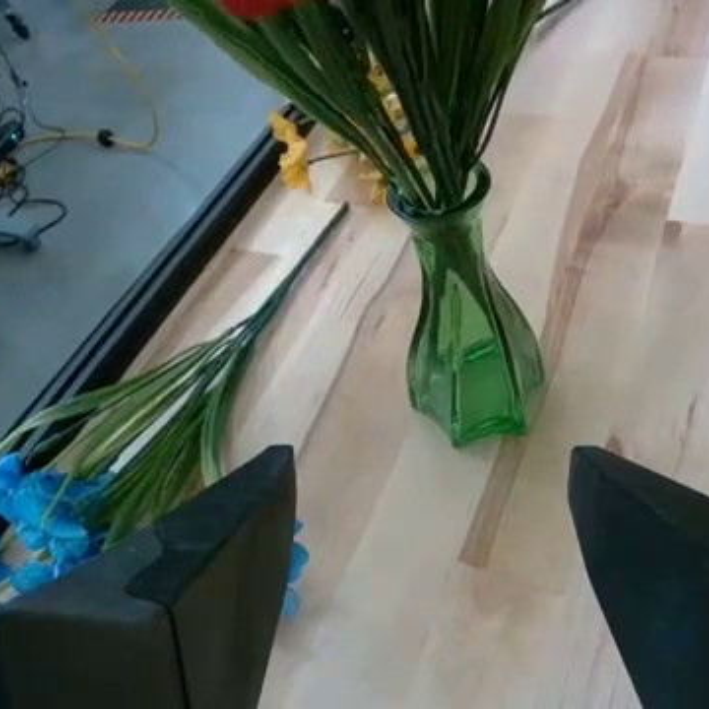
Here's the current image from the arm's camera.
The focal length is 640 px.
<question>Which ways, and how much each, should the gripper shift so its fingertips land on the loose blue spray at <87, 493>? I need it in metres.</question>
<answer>Left by 0.146 meters / down by 0.103 meters / forward by 0.159 meters</answer>
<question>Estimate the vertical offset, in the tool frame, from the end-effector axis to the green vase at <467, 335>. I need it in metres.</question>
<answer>Down by 0.025 meters</answer>
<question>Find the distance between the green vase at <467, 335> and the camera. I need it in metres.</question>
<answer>0.265 meters</answer>
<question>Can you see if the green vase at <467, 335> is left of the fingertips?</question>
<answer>No</answer>
